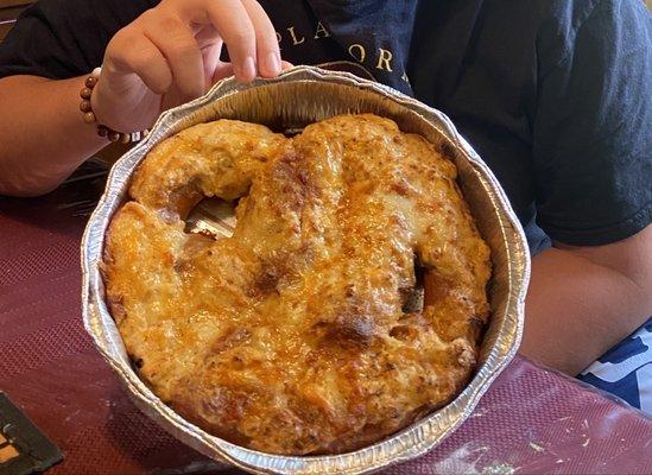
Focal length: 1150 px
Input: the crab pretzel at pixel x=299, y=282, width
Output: Roughly 7.7 inches.
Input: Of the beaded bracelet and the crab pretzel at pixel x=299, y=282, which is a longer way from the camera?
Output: The beaded bracelet.
